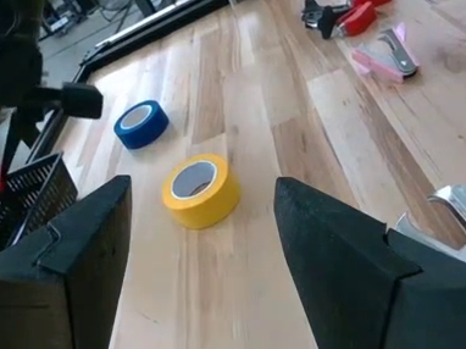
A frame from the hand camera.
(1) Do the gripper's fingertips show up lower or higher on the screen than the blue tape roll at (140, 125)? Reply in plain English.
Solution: The gripper's fingertips are lower in the photo.
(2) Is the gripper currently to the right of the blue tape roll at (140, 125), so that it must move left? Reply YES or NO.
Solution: YES
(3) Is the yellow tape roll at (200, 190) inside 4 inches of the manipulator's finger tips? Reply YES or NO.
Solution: NO
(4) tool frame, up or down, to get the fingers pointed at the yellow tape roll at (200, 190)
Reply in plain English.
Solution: To aim directly at the yellow tape roll at (200, 190), the end effector must shift, in its own frame, down.
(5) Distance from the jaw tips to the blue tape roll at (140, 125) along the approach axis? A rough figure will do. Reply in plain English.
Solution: The forward distance from the fingertips along the approach axis to the blue tape roll at (140, 125) is 13 inches.
